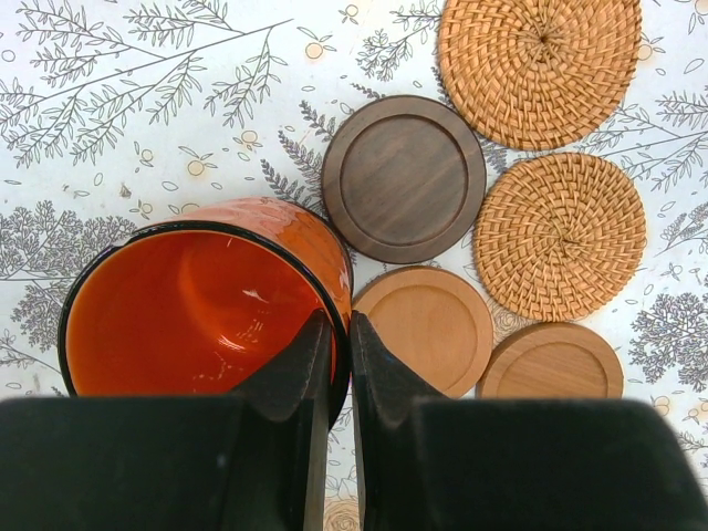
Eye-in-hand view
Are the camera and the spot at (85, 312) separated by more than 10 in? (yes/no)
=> no
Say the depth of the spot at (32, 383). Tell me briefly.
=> 10.1 in or so.
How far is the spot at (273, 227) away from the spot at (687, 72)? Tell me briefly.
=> Around 9.7 in.
